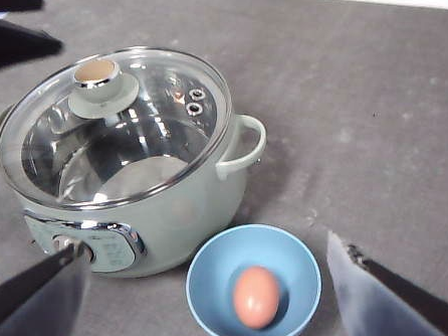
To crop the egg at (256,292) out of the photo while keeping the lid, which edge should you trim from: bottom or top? Bottom.
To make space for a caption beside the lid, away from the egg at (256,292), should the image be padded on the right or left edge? Left.
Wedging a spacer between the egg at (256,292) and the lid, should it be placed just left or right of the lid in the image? Right.
